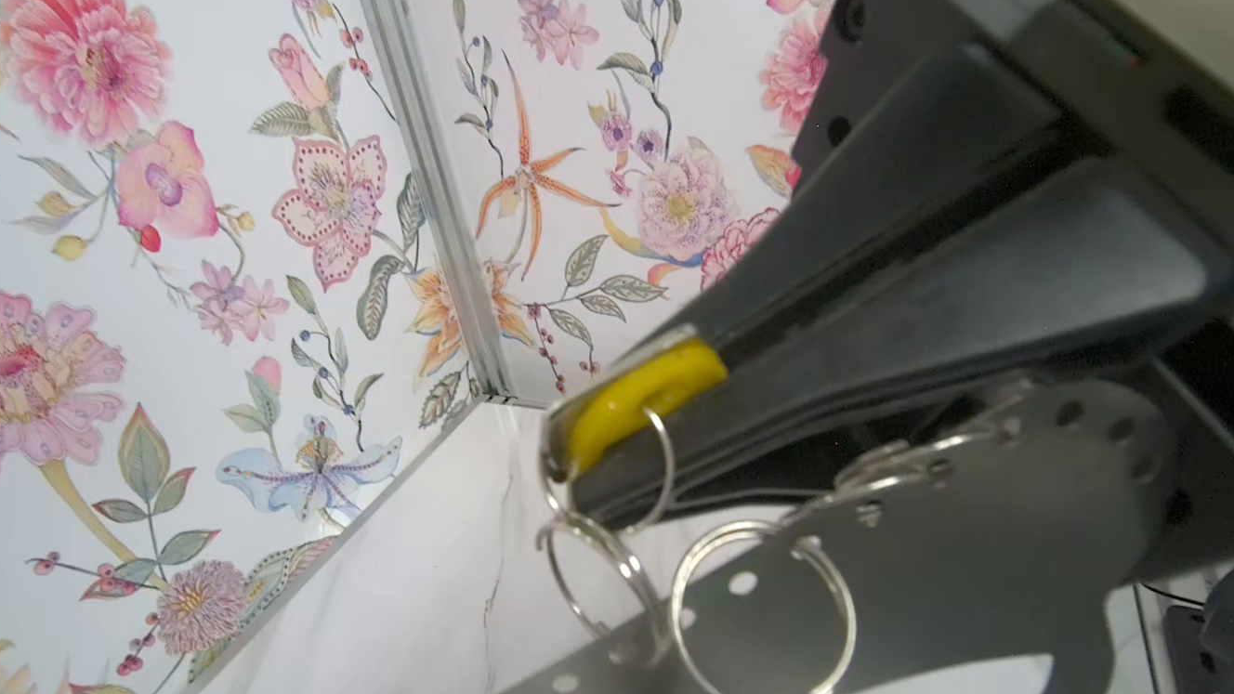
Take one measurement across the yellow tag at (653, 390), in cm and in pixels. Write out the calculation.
True size ~ 2.2 cm
Endpoints: (567, 447), (713, 351)
Apparent size = sqrt((713 - 567)**2 + (447 - 351)**2) = 175 px
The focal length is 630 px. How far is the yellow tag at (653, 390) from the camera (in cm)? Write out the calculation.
Distance = focal length * true size / apparent size = 630 * 2.2 / 175 = 7.9 cm
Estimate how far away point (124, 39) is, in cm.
53.6
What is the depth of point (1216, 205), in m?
0.074
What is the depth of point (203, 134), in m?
0.599
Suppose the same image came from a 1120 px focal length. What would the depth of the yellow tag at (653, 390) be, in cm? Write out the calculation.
Distance = focal length * true size / apparent size = 1120 * 2.2 / 175 = 14.1 cm
